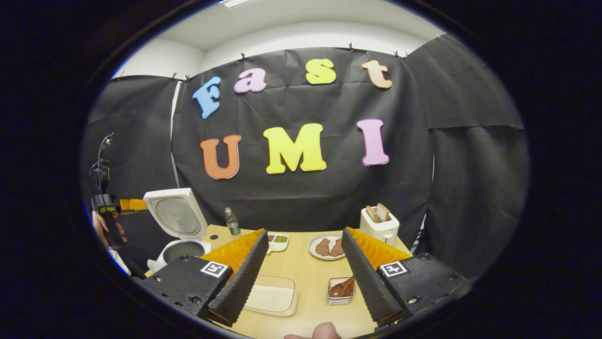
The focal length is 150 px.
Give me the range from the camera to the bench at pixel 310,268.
Around 0.487 meters.

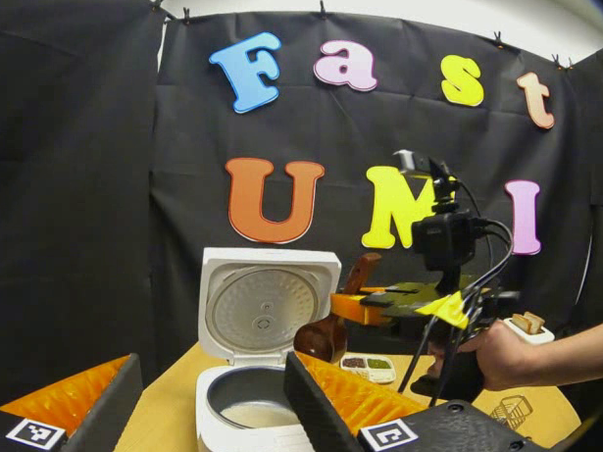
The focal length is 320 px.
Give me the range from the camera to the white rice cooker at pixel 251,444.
Around 0.259 meters.

